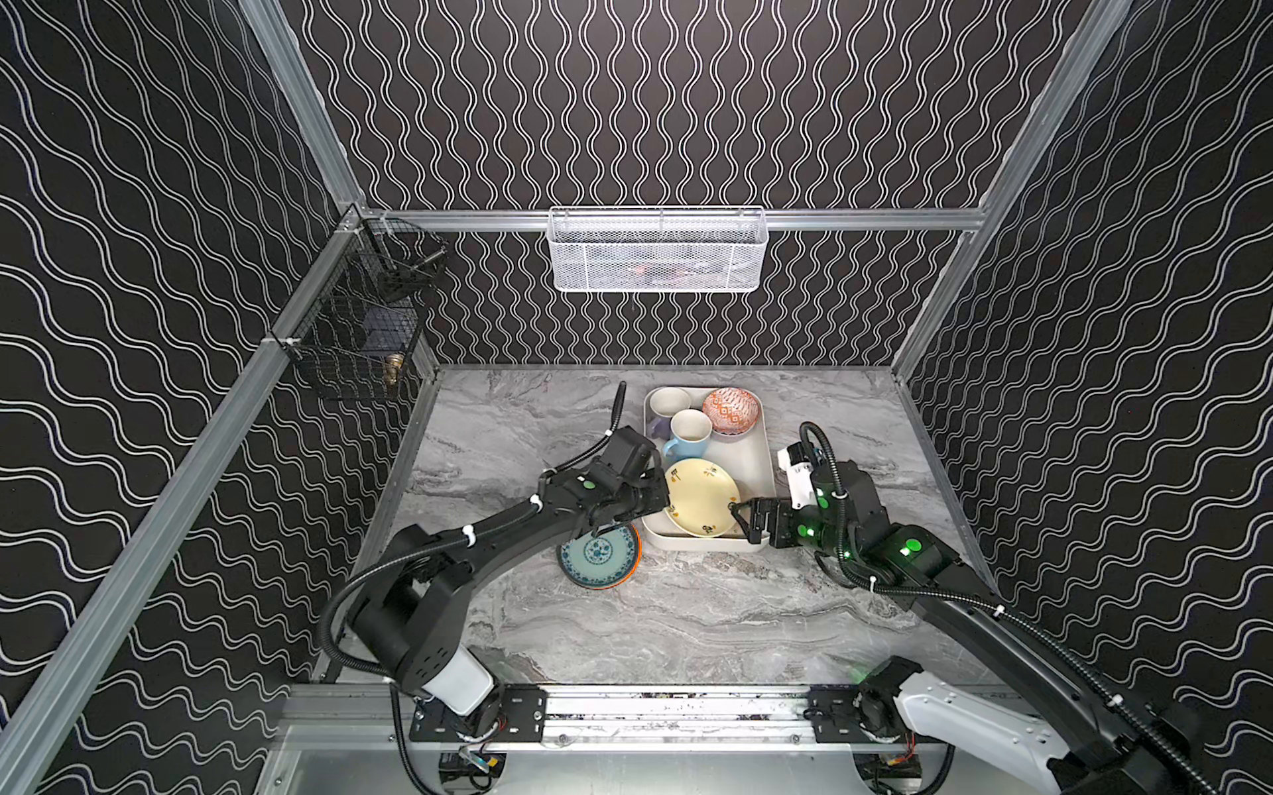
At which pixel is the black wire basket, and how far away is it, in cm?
(357, 331), 94.8 cm
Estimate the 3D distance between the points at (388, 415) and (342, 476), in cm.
20.5
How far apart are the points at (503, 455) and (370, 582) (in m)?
0.616
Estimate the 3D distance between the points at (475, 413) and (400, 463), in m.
0.197
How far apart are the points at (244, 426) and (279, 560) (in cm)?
23.7
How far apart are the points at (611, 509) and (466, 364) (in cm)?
77.9
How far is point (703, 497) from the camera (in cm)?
90.6
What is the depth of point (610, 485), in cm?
67.2
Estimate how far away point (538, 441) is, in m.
1.090
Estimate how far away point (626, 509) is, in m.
0.727
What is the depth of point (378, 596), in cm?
46.0
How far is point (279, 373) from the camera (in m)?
0.705
